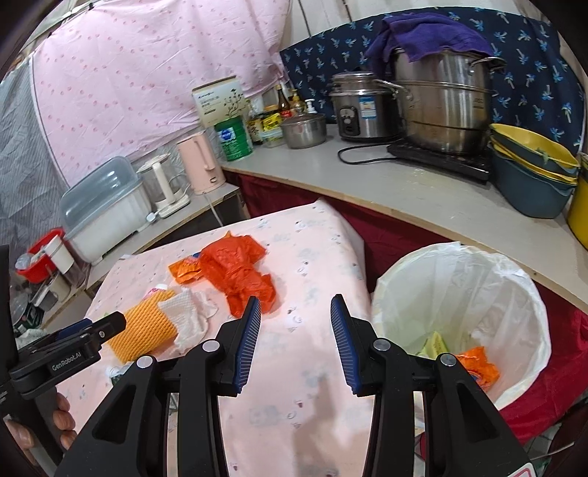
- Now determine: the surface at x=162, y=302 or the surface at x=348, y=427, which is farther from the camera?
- It's the surface at x=162, y=302.
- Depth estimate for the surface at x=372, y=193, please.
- 16.8 inches, roughly.
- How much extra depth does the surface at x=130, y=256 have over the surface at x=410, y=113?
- I'd say 6.0 inches.
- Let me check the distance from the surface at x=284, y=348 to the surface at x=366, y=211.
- Estimated: 12.9 inches.
